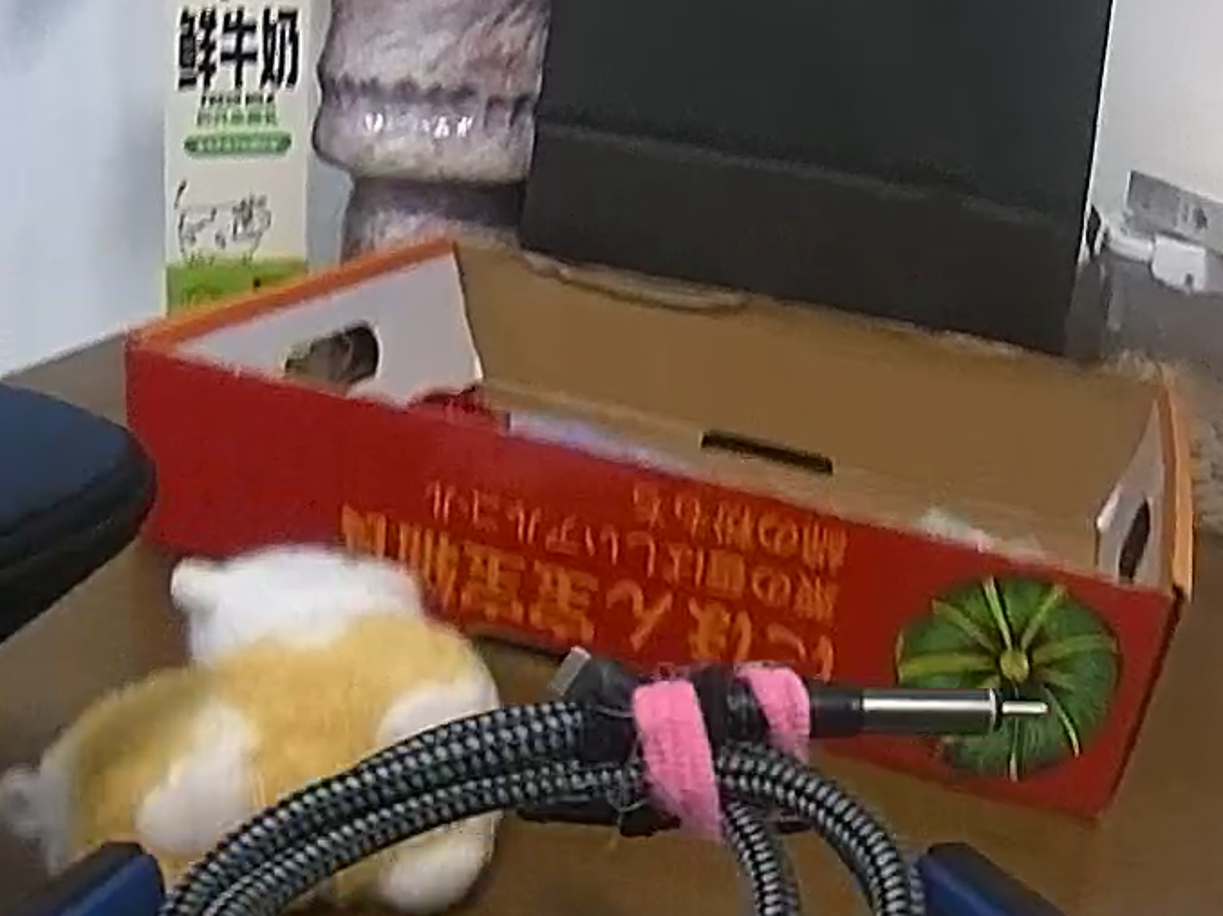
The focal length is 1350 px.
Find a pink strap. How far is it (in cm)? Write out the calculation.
Pixel: (671, 723)
Endpoints: (660, 680), (694, 832)
Size in pixels = sqrt((694 - 660)^2 + (832 - 680)^2) = 156 px
Physical size ≈ 1.8 cm
Distance from the camera = focal length * physical size / size in pixels = 1350 * 1.8 / 156 = 15.6 cm
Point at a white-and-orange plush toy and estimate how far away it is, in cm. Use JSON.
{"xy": [318, 658], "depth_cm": 27.4}
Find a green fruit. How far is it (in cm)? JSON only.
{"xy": [1010, 633], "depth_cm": 32.6}
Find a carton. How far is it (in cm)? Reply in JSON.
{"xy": [640, 470], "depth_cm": 35.4}
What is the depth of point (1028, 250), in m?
0.528
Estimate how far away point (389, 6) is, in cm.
59.1
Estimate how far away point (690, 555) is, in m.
0.357
